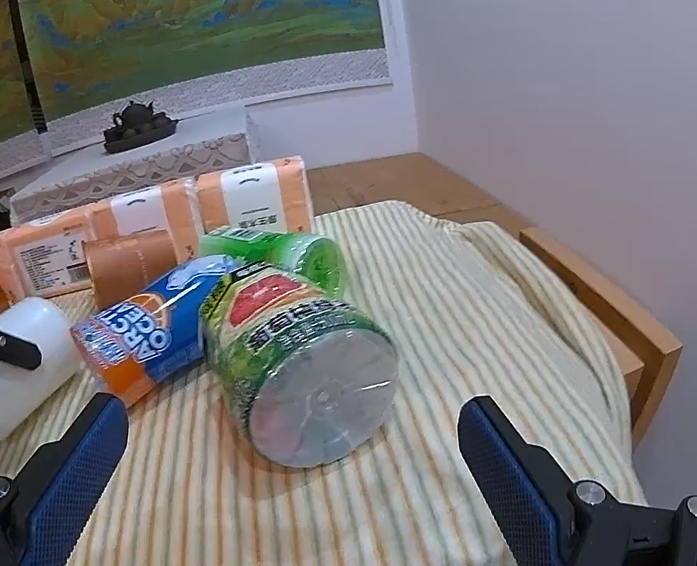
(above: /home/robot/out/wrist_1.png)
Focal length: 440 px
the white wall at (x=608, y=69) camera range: 69.2 centimeters
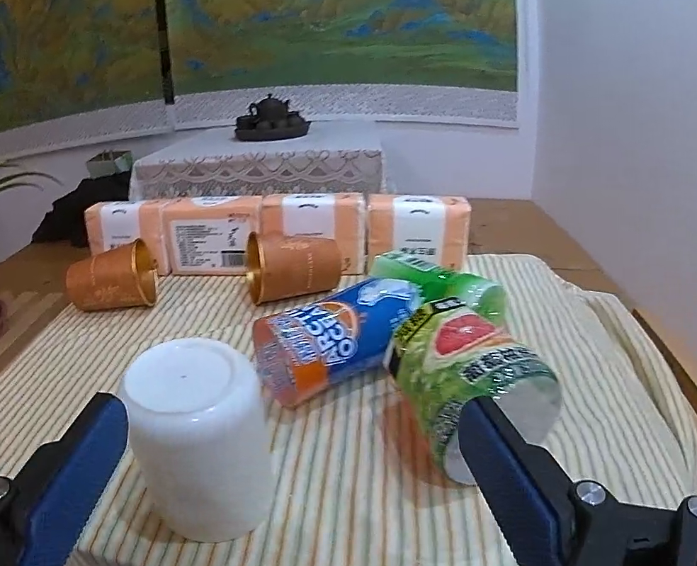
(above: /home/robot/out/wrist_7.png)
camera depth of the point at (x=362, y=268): 49.4 centimeters
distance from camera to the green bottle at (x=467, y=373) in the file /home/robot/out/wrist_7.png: 22.2 centimeters
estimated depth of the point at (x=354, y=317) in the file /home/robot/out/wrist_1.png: 19.9 centimeters
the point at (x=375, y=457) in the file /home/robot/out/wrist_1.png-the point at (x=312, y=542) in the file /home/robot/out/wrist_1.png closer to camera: the point at (x=312, y=542) in the file /home/robot/out/wrist_1.png
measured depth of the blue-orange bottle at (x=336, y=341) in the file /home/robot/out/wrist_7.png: 29.6 centimeters
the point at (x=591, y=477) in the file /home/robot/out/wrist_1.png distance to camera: 18.6 centimeters
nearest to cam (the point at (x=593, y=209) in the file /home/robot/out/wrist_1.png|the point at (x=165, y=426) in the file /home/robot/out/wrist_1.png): the point at (x=165, y=426) in the file /home/robot/out/wrist_1.png
